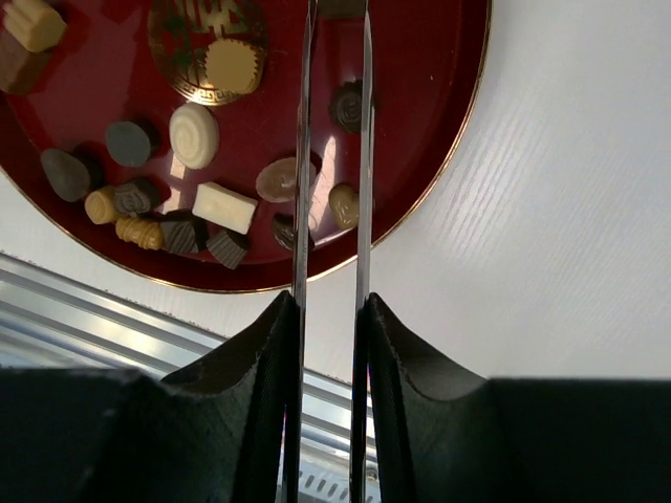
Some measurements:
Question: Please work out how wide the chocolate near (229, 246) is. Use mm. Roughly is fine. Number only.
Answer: 23

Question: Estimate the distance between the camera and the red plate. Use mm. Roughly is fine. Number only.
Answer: 241

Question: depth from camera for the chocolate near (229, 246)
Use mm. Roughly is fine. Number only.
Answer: 261

